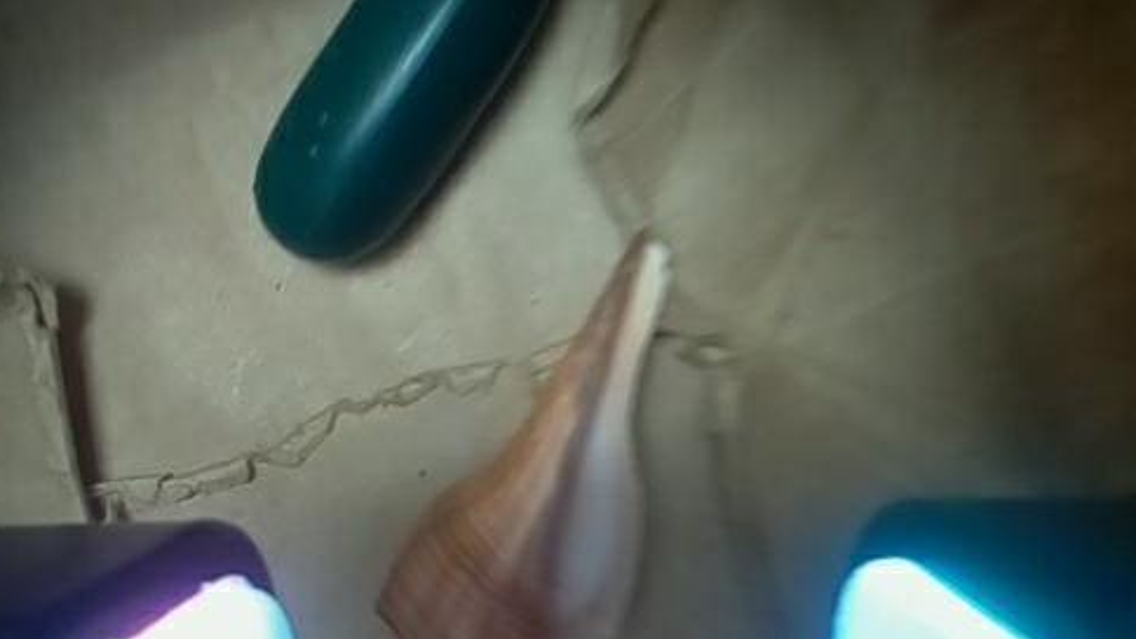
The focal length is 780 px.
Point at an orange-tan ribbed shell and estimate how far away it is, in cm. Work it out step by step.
Position in the image: (533, 539)
Edge pixels: (498, 454), (640, 561)
Apparent size = sqrt((640 - 498)**2 + (561 - 454)**2) = 178 px
True size ~ 3.0 cm
Depth = focal length * true size / apparent size = 780 * 3.0 / 178 = 13.1 cm
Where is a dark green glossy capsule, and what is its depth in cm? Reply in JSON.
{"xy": [411, 57], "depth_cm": 11.5}
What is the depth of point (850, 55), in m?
0.13
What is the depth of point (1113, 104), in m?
0.11
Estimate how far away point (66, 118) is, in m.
0.13
